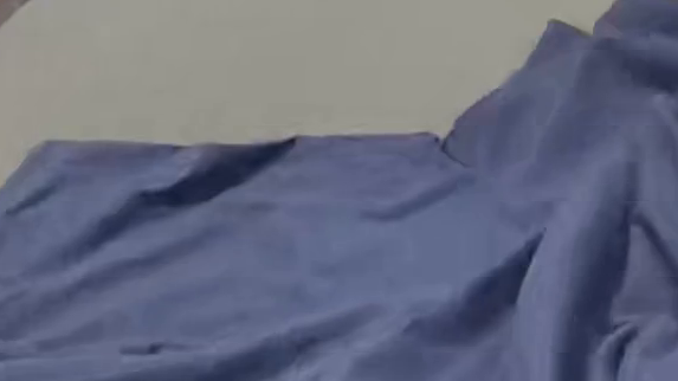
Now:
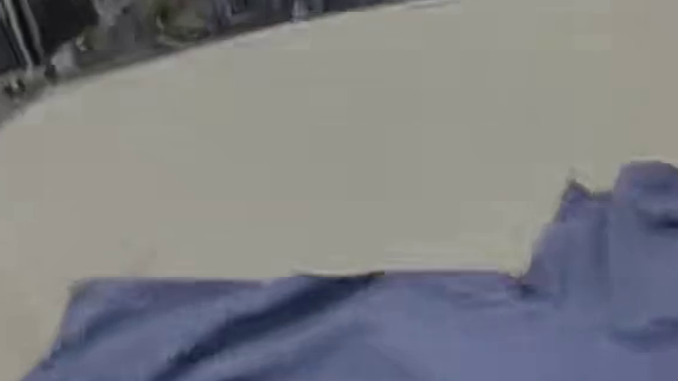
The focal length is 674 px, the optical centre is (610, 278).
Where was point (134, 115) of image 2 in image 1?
out of view
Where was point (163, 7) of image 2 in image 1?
out of view
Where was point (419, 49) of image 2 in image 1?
out of view
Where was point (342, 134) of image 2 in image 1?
[308, 1]
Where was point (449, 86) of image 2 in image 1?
out of view
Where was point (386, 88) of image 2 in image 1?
out of view
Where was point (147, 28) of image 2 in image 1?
out of view
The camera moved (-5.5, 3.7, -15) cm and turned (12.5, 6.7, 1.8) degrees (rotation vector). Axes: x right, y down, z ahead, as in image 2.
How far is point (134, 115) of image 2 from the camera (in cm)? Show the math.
Same point in image 1: out of view, so can't triangulate
Estimated depth ≈ 95.0 cm
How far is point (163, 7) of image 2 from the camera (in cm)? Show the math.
Same point in image 1: out of view, so can't triangulate
Estimated depth ≈ 320.2 cm
